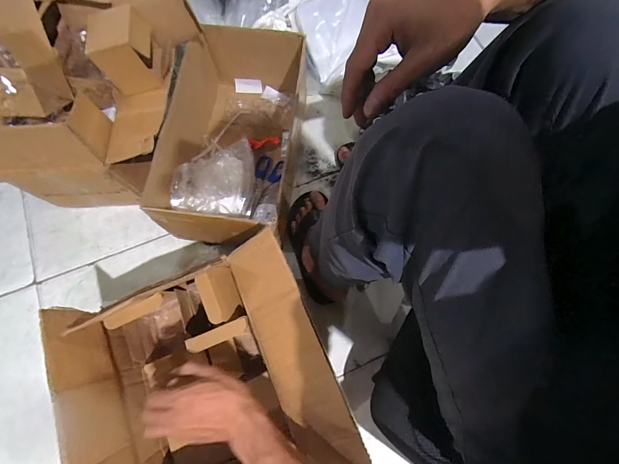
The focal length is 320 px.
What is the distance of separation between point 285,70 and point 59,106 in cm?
43.4

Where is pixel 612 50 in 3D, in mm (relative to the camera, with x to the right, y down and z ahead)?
(234, -140, 233)

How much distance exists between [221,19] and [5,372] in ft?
2.990

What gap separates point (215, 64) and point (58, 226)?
0.481 metres

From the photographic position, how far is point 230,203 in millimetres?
618

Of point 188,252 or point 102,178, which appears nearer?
point 102,178

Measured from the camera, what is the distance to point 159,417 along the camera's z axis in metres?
0.389

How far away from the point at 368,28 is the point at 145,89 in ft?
1.554

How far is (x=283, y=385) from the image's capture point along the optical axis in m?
0.439

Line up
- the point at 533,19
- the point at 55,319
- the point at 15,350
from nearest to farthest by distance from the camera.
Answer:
the point at 533,19 < the point at 55,319 < the point at 15,350

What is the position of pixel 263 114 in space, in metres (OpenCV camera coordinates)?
(-0.111, -0.284, 0.765)

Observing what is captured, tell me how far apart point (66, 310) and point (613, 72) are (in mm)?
639

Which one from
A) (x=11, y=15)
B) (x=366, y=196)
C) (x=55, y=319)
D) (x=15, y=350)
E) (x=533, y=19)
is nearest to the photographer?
(x=366, y=196)

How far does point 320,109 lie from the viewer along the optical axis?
776 millimetres

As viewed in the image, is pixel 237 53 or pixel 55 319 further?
pixel 237 53

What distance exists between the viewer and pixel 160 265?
67.3cm

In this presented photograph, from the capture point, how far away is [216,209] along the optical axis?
0.619 metres

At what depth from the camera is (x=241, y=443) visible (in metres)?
0.380

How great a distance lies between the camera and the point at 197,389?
39.0 cm

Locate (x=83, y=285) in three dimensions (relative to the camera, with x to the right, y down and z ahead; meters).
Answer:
(-0.453, 0.108, 0.652)

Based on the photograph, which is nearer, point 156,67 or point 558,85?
point 558,85

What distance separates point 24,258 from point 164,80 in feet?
1.530

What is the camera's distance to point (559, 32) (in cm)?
24.8
